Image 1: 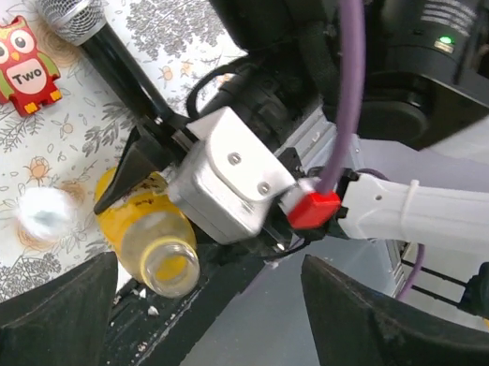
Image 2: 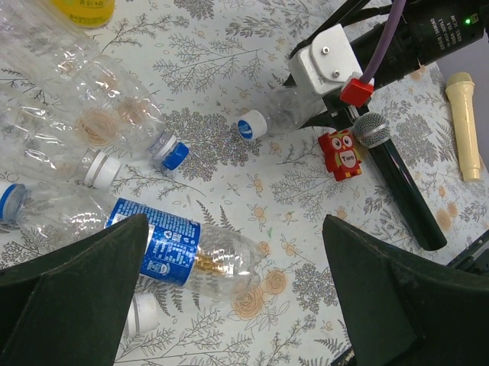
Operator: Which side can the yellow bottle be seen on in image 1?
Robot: left
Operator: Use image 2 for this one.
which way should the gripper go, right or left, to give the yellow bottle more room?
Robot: right
